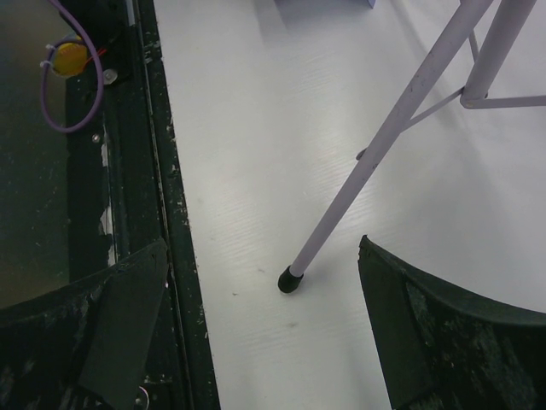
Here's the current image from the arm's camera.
The direct distance between the tripod at (384, 145) and the point at (461, 240) works out to sixteen centimetres.
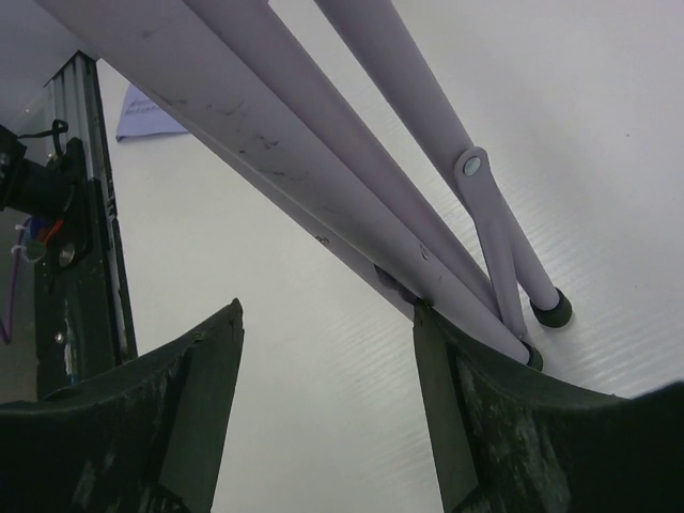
The direct distance between the point at (118, 133) and the tripod legs at (321, 160) works out to fifty-three centimetres.
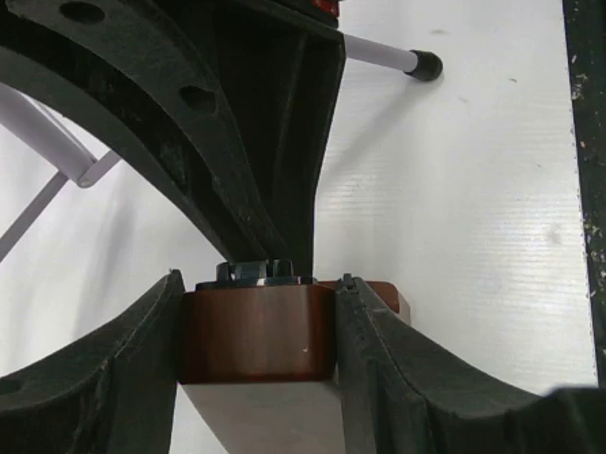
The direct distance between the metronome at (258, 341) and the point at (193, 252) works out to twenty-four centimetres.
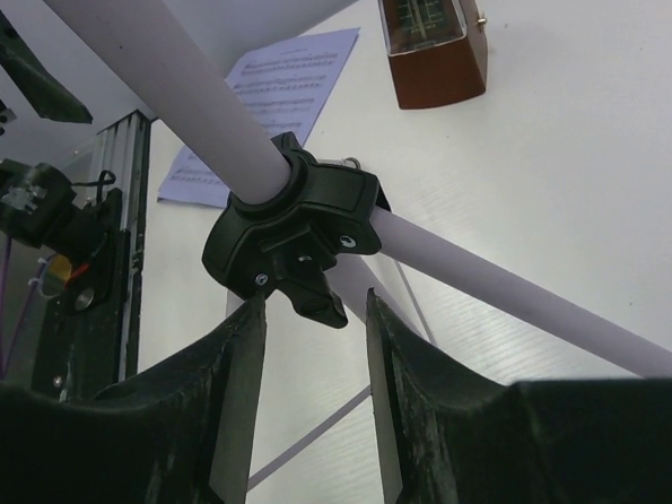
The direct distance between the point at (485, 310) and the black tripod hub at (291, 216) works out to twenty-five centimetres.
